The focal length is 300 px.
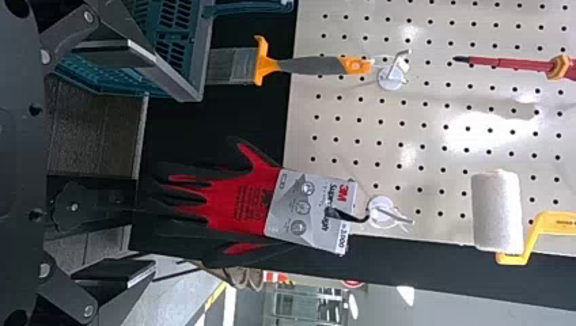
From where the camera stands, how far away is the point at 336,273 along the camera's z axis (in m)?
0.445

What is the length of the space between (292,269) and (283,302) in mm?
2567

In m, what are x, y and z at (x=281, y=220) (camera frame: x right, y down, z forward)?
(-0.011, 0.062, 0.307)

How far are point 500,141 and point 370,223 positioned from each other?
0.204 metres

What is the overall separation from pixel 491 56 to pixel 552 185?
7.40 inches

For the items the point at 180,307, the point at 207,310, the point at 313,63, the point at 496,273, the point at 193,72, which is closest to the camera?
the point at 313,63

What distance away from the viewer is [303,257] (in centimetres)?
45.1

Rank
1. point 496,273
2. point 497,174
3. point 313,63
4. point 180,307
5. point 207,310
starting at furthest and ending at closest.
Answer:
point 207,310
point 180,307
point 496,273
point 313,63
point 497,174

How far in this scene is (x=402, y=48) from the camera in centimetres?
40.4

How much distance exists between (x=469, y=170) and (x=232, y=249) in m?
0.318

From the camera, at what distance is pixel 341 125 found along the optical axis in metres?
0.404

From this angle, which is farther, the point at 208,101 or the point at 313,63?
the point at 208,101

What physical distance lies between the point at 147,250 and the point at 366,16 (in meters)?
0.516

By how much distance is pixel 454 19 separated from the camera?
402 mm

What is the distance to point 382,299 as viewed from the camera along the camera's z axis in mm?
2342

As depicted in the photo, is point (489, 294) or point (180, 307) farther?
point (180, 307)

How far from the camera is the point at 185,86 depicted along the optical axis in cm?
35.5

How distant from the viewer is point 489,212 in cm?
29.1

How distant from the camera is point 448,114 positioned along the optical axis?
39.4cm

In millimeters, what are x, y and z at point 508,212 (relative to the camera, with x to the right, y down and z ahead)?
(210, 50, 284)

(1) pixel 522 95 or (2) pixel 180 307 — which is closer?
(1) pixel 522 95

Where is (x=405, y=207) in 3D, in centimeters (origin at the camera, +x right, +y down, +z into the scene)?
(15.0, 6.1, 39.2)

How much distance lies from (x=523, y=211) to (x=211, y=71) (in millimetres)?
453
